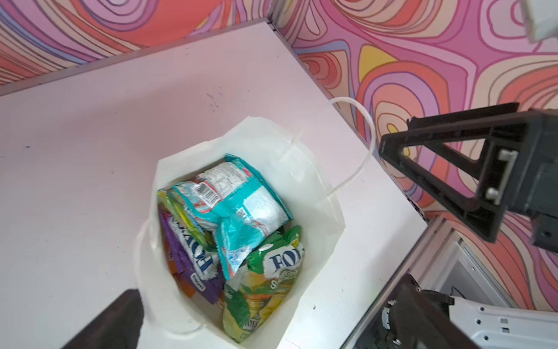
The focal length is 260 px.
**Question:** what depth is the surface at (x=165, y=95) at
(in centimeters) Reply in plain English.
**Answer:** The distance from the camera to the surface at (x=165, y=95) is 56.5 centimeters.

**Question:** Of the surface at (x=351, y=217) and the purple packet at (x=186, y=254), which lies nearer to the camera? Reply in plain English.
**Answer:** Checking the surface at (x=351, y=217) against the purple packet at (x=186, y=254), the one with less depth is the purple packet at (x=186, y=254).

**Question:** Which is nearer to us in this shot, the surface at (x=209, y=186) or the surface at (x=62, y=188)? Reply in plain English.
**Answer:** Between the surface at (x=62, y=188) and the surface at (x=209, y=186), the nearer to the camera turns out to be the surface at (x=209, y=186).

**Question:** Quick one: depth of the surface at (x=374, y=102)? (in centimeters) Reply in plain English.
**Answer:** The camera's distance to the surface at (x=374, y=102) comes out to 72.0 centimeters.

